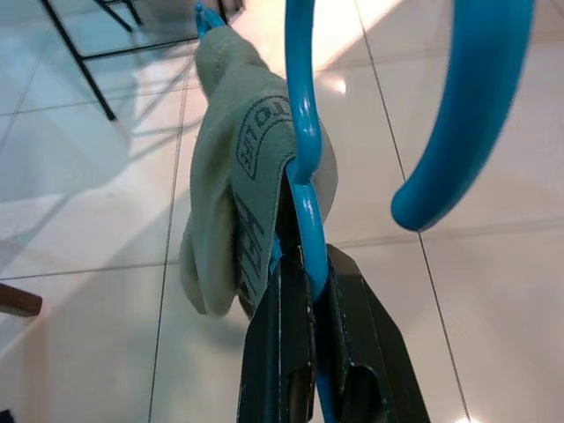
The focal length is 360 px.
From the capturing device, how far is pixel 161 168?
3.007ft

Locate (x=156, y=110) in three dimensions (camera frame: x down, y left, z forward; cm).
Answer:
(-26.3, 35.4, 100.6)

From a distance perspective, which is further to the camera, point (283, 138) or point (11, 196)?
point (11, 196)

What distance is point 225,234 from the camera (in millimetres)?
165

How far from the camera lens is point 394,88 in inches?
35.99

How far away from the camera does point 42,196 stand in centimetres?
92.4

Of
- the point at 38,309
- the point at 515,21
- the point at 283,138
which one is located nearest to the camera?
the point at 515,21

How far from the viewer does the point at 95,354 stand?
76.7 centimetres

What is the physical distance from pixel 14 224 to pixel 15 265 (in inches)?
5.11

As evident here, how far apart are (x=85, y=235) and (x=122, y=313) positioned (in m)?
0.21

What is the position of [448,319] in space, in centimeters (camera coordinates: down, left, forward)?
(21.3, -30.7, 64.5)

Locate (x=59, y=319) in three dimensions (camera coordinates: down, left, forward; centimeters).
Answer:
(26.8, 51.1, 81.1)

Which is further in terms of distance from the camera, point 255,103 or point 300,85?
point 255,103

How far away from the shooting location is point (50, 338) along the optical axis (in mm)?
797

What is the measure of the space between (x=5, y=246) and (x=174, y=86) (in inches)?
23.70

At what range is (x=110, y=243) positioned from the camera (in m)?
0.83

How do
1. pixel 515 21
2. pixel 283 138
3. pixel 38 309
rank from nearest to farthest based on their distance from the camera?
pixel 515 21
pixel 283 138
pixel 38 309

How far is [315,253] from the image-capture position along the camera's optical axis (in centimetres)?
8.2

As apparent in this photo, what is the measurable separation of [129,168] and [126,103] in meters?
0.23

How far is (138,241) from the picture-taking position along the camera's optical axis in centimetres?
82.4

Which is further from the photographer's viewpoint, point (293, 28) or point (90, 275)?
point (90, 275)

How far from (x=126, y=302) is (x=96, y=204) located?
10.39 inches

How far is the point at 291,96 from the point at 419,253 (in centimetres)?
69.9
